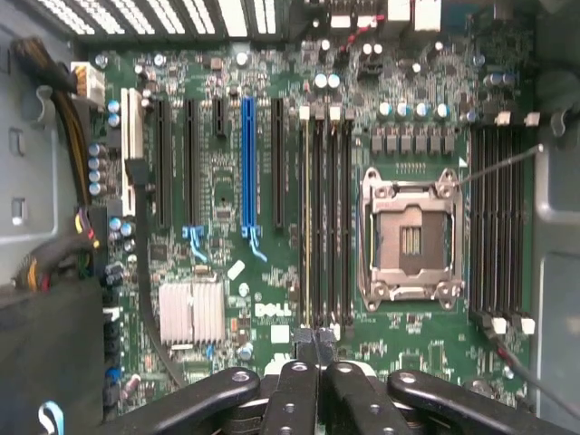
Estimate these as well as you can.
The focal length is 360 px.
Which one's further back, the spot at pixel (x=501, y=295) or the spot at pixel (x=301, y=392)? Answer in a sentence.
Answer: For the spot at pixel (x=501, y=295) versus the spot at pixel (x=301, y=392), the deeper object is the spot at pixel (x=501, y=295).
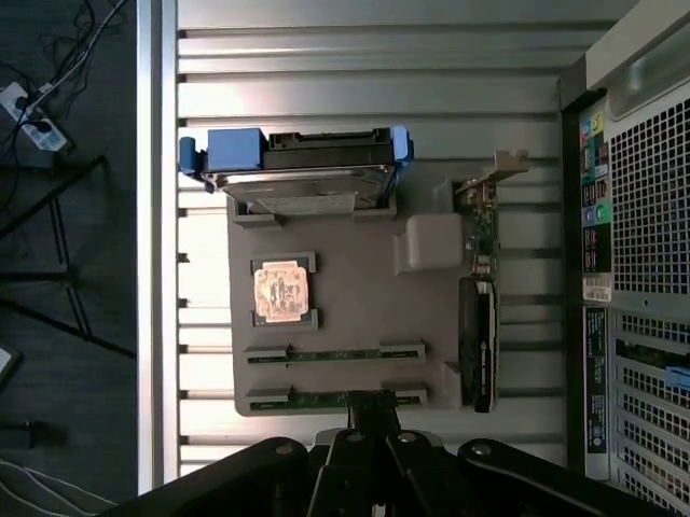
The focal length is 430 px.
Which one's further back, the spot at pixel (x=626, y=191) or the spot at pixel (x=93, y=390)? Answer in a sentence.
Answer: For the spot at pixel (x=626, y=191) versus the spot at pixel (x=93, y=390), the deeper object is the spot at pixel (x=93, y=390).
